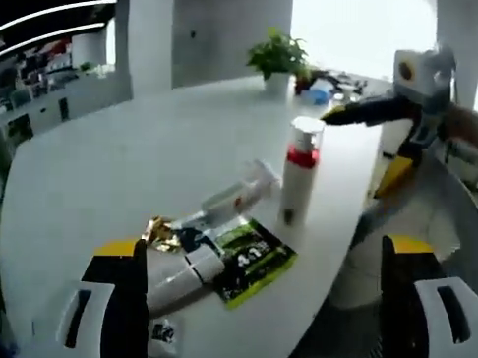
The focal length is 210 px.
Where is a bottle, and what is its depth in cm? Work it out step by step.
Position in the image: (302, 153)
Edge pixels: (283, 168), (314, 173)
Span in pixels = sqrt((314 - 283)^2 + (173 - 168)^2) = 31 px
True span: about 3.9 cm
Depth = focal length * true span / span in pixels = 210 * 3.9 / 31 = 26.4 cm
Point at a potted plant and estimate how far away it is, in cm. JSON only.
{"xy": [278, 56], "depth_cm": 100.8}
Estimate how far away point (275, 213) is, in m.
0.330
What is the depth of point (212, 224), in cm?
29.7
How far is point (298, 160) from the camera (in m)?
0.245
